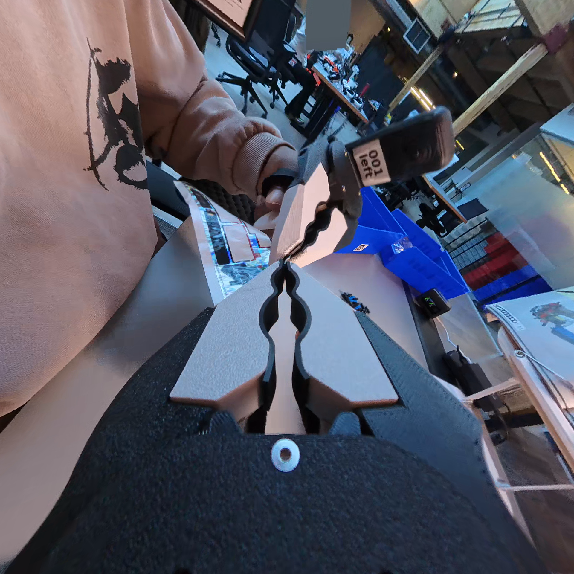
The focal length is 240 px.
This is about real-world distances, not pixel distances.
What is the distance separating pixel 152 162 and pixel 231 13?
14.90 inches

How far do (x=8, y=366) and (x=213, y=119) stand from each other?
0.34 metres

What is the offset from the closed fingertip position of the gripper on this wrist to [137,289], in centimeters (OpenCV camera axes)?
(-16.2, 1.7, 10.8)

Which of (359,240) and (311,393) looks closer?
(311,393)

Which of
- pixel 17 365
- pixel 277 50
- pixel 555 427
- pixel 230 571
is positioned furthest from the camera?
pixel 277 50

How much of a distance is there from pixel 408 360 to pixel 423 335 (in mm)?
636

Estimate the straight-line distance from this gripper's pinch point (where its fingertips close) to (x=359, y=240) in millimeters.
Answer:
447

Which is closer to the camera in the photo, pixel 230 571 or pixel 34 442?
pixel 230 571

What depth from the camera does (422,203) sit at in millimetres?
3731

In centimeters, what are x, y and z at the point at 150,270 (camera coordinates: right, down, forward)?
(-15.9, -2.0, 28.1)

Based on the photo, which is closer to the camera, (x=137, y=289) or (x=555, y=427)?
(x=137, y=289)

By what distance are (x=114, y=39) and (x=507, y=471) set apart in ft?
9.65

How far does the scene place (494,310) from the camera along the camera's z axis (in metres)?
0.49

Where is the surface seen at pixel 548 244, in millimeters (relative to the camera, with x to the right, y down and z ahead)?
(4056, -657, 3740)

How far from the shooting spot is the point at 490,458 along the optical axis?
48.0cm

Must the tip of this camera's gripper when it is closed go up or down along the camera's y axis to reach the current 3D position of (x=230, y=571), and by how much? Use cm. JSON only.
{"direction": "down", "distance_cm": 5.8}

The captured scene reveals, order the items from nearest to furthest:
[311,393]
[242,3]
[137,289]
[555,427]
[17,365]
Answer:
[311,393]
[17,365]
[137,289]
[555,427]
[242,3]

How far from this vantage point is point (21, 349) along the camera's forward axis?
158 millimetres

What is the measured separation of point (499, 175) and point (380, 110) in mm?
2763

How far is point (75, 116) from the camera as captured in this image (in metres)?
0.19

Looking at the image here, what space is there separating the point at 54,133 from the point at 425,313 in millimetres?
815

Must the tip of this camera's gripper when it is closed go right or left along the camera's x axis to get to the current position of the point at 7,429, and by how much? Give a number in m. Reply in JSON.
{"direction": "left", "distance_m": 0.186}

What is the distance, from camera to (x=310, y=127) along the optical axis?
342.0 cm

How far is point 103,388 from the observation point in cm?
20.0

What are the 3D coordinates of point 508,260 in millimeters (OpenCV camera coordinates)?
(3883, -465, 4230)

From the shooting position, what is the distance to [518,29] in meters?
4.17

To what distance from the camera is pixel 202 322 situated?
0.291 feet
